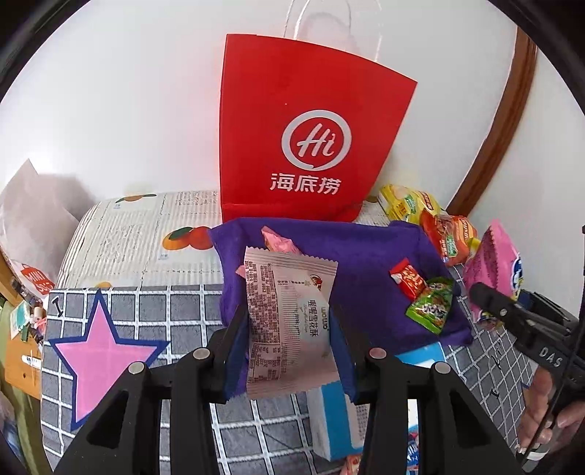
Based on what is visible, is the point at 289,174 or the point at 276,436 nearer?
the point at 276,436

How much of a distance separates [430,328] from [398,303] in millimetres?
66

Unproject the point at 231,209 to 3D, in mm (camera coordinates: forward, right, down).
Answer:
(305, -80, -63)

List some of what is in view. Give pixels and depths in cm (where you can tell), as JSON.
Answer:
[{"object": "purple cloth bag", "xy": [351, 256], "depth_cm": 33.5}, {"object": "pale pink snowflake-pastry packet", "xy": [289, 322], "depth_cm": 10.5}, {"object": "white bag", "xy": [33, 219]}, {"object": "green packet", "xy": [431, 311], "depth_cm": 26.8}, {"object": "red paper bag", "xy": [304, 132], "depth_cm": 22.7}, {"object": "pink candy", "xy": [280, 241], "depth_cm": 26.0}]

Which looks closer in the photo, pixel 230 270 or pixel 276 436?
pixel 276 436

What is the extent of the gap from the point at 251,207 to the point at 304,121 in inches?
5.59

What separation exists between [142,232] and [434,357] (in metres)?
0.432

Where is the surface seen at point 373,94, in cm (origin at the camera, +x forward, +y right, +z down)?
(19.5, 9.7, -18.2)

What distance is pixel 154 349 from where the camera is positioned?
20.1 cm

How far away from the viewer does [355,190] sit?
31.2 centimetres

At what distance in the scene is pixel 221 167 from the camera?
249 mm

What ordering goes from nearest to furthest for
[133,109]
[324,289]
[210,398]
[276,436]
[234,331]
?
[210,398] → [234,331] → [324,289] → [276,436] → [133,109]

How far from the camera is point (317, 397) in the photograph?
167 mm

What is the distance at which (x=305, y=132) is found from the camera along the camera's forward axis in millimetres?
227

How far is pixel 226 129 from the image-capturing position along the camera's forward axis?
209 millimetres

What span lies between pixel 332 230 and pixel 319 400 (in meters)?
0.237

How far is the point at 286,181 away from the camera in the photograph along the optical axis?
0.284 meters

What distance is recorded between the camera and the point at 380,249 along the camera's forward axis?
35.1 centimetres
